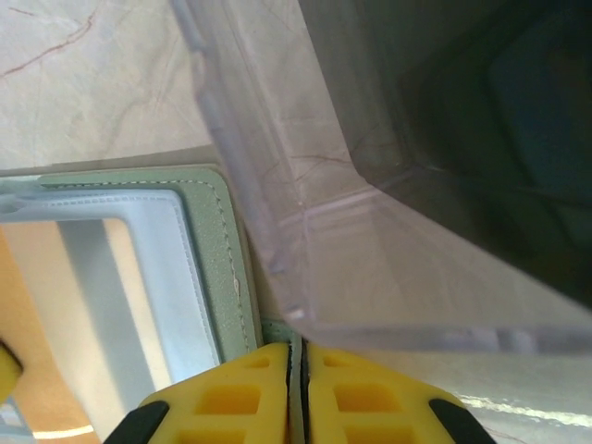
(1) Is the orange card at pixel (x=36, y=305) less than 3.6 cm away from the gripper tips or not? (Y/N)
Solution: N
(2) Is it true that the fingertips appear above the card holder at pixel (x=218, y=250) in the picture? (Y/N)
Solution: N
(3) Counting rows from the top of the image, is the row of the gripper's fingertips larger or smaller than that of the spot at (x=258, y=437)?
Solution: smaller
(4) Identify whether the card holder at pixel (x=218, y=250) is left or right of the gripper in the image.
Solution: left
